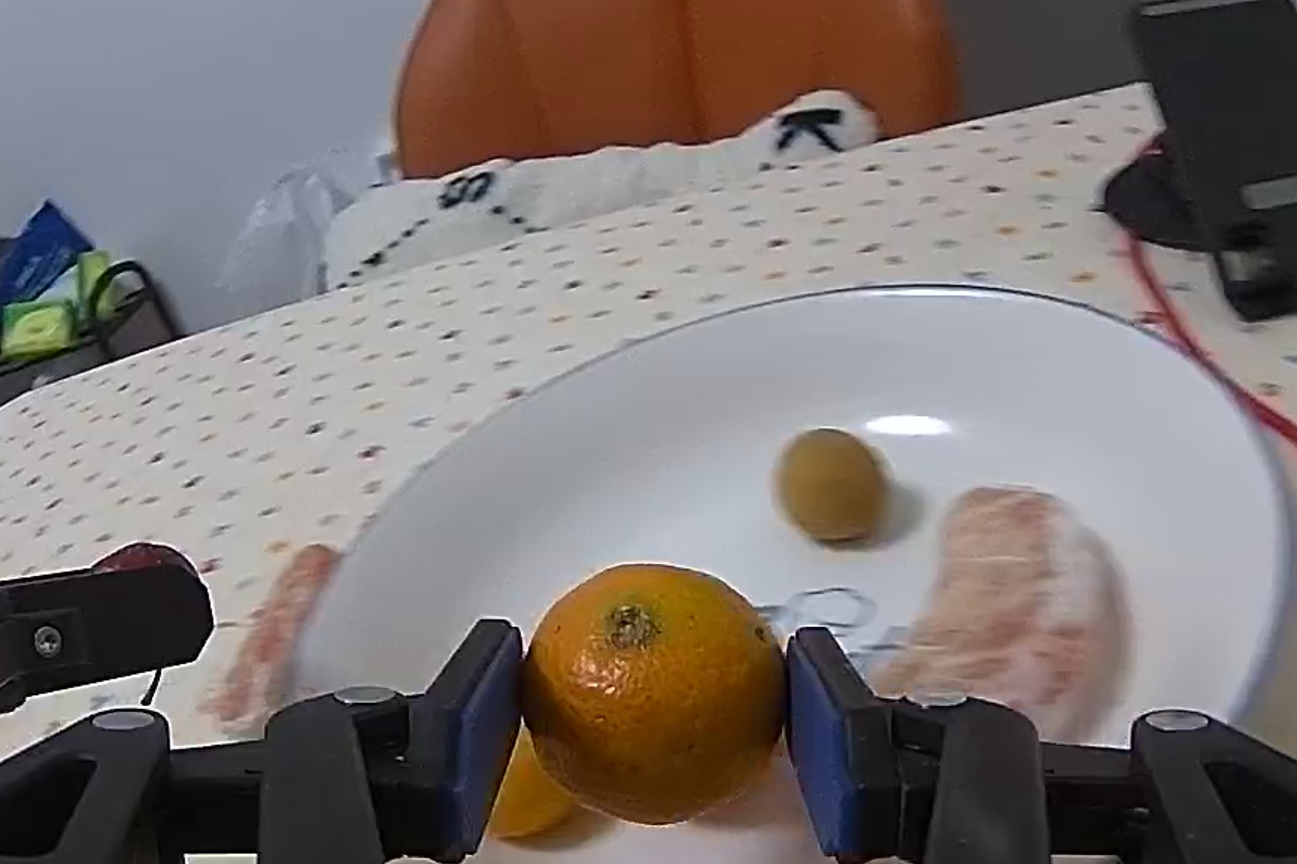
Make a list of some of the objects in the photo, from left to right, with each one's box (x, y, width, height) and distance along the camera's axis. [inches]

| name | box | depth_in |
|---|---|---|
| white plastic bag | [219, 148, 171, 173] | 63.1 |
| peeled citrus segment | [488, 728, 90, 114] | 7.8 |
| small brown round fruit | [775, 428, 115, 117] | 9.9 |

